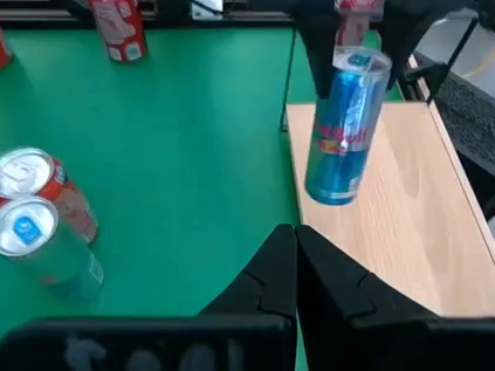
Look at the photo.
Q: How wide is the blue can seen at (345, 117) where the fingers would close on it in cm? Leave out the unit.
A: 5.0
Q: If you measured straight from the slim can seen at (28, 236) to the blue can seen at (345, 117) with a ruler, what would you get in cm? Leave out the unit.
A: 26.8
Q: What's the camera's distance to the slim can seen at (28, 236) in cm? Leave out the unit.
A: 29.0
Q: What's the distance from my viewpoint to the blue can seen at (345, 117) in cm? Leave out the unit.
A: 31.0
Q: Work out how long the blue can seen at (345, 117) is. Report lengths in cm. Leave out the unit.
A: 13.9
